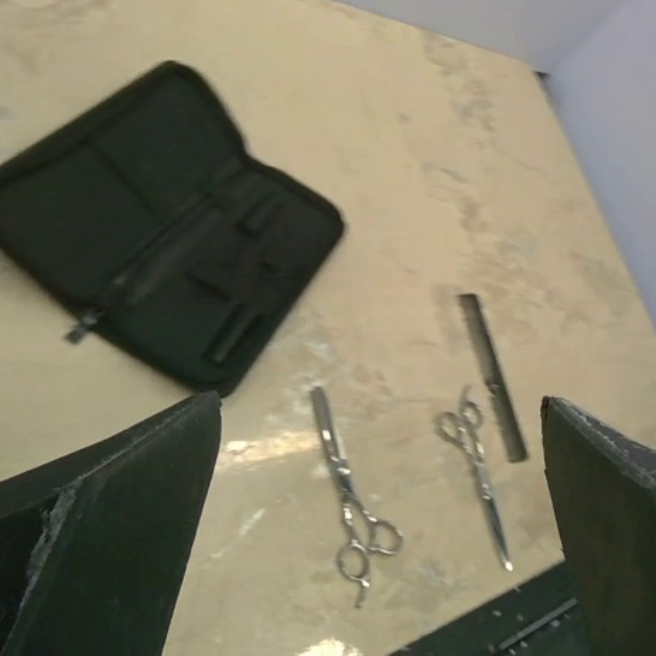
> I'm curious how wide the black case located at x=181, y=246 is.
Maybe 7.8 in.
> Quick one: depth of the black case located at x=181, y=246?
Depth: 16.8 in.
